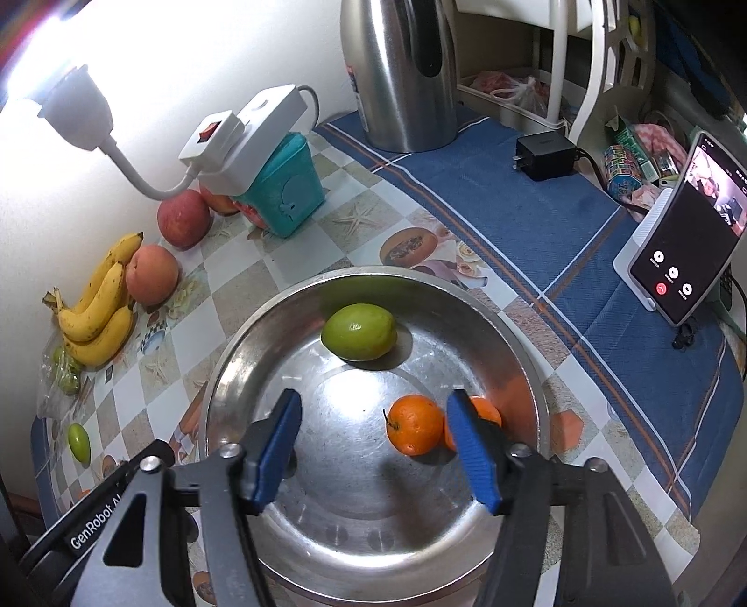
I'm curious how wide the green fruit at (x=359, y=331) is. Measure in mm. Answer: 53 mm, roughly.
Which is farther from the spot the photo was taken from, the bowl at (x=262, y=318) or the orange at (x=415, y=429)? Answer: The bowl, it's more distant.
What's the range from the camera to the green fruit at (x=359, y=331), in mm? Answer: I'd estimate 184 mm.
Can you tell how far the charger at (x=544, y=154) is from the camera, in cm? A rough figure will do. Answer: That's 22 cm.
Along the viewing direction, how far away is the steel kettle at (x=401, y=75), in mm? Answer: 221 mm.
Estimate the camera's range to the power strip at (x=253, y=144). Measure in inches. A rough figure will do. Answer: Close to 7 in.
